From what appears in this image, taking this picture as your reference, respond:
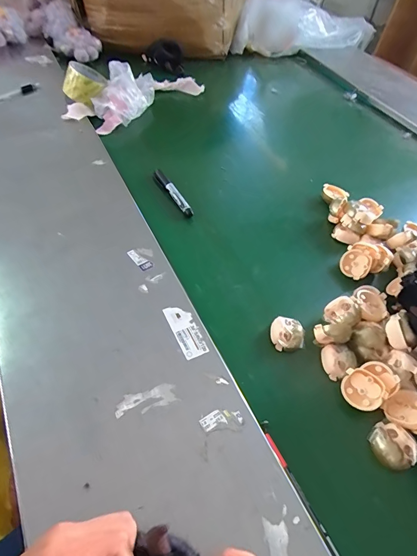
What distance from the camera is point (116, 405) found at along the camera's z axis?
1.229 ft

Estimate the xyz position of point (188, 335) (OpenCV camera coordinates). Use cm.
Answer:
(-2.6, 7.4, 44.1)

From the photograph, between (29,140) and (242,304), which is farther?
(29,140)

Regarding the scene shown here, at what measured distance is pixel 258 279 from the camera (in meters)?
0.547

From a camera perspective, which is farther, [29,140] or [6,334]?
[29,140]

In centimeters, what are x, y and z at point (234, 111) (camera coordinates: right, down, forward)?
(10.4, -66.5, 137.0)

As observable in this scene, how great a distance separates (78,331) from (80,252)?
0.129 meters

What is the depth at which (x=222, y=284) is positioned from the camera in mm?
528

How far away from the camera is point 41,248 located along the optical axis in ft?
1.663

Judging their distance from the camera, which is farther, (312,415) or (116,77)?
(116,77)

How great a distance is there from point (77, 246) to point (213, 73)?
944 millimetres

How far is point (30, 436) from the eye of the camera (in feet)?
1.111

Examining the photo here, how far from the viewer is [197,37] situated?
1027mm

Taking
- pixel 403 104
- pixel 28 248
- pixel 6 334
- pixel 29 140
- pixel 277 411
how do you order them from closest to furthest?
pixel 6 334 < pixel 277 411 < pixel 28 248 < pixel 29 140 < pixel 403 104

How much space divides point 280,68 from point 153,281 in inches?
40.74

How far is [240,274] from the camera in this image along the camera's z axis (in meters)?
0.547

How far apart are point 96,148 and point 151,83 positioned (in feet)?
1.056

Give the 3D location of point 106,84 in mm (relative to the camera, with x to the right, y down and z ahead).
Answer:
(-233, -441, 786)

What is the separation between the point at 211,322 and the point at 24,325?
0.239 meters

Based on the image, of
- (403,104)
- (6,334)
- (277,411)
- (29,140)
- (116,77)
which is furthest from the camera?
(403,104)

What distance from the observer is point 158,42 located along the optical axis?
3.126ft

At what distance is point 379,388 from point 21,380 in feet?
1.378

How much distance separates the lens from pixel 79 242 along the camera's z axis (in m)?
0.515
